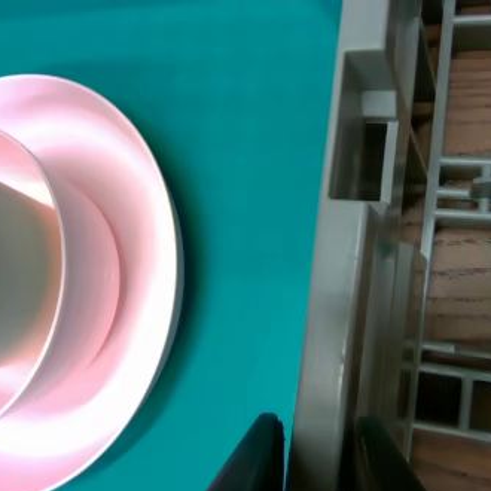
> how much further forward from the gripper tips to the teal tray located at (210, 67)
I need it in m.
0.163 m
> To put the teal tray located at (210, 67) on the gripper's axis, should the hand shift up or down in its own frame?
up
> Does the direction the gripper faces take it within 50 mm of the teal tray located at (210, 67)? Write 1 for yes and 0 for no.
0
